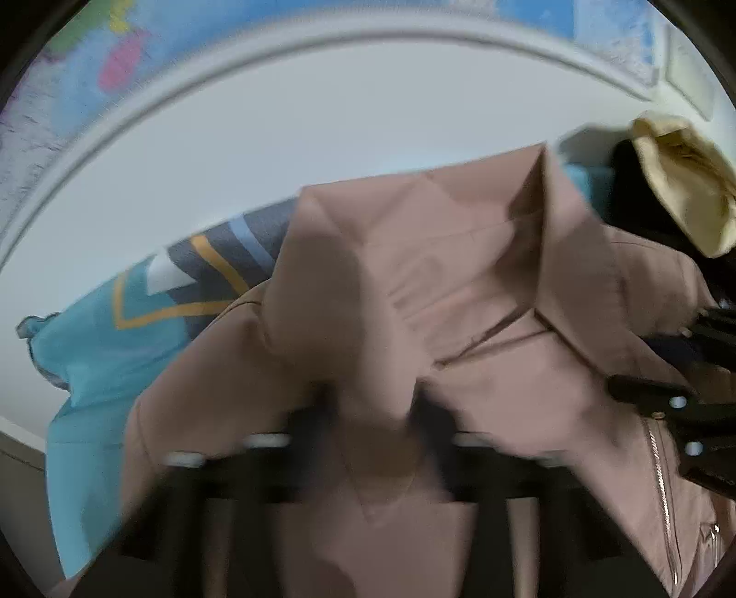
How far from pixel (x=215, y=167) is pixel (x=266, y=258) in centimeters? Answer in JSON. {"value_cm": 6.3}
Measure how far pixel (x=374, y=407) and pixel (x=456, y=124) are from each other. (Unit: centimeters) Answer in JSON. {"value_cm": 16.2}
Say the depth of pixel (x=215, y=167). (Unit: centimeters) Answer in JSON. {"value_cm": 12.2}
